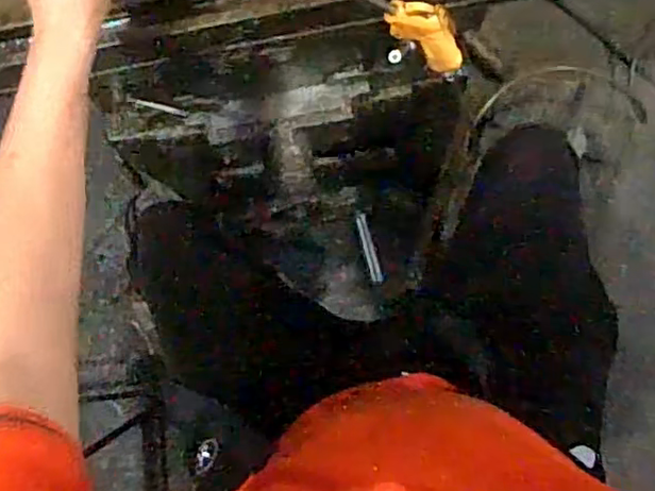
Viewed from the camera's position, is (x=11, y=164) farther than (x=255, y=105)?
No

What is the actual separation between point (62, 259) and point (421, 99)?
41.6 centimetres

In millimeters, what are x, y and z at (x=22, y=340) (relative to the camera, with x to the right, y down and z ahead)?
(-173, 54, 370)

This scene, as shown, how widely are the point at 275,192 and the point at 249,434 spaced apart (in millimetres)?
248

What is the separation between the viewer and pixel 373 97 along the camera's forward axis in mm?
665

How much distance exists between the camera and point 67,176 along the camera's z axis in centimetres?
40.6

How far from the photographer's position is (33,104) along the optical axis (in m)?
0.385

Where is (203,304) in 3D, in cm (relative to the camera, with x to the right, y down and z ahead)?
(-13.3, 6.2, 69.9)

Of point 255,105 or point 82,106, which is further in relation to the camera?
point 255,105

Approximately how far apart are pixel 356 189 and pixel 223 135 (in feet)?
0.494

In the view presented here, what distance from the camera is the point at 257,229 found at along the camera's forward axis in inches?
26.93

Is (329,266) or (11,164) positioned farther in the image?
(329,266)

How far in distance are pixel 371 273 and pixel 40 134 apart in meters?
0.404

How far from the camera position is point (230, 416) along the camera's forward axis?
68.0 cm

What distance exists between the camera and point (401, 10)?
496 mm

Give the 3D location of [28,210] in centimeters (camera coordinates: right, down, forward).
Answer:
(-17.7, -2.1, 38.2)

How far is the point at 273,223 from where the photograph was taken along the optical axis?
0.680m

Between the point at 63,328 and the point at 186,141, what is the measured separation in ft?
1.105

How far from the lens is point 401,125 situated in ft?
2.245

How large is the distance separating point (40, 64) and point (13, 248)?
0.113 meters

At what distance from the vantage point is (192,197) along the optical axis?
27.41 inches
